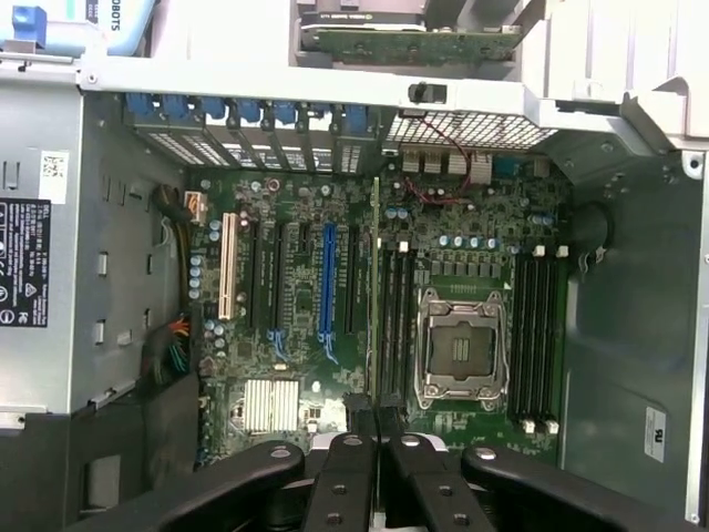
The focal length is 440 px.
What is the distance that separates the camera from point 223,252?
0.348m

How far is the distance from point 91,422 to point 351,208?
237mm

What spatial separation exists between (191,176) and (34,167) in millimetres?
152

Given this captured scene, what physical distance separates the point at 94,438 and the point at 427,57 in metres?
0.345

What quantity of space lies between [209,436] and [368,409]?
0.274 metres

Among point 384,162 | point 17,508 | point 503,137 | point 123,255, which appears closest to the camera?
point 17,508

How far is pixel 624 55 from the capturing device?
1.307 feet

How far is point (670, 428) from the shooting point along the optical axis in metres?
0.251

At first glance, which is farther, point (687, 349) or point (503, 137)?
point (503, 137)

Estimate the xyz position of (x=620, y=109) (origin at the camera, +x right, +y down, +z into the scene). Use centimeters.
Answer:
(14.8, -9.0, 24.0)

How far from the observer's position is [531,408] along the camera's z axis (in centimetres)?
37.2

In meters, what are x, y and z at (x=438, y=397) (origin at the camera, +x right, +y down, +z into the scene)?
(0.071, 0.106, 0.367)

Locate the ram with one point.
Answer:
(374, 290)

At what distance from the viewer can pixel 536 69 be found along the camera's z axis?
0.395 metres

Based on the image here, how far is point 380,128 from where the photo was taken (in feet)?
0.979

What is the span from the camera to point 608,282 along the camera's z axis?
32.3 centimetres

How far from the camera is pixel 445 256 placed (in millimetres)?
371

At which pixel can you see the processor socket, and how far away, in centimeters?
[460,351], 36.9 centimeters

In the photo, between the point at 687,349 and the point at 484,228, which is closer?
the point at 687,349
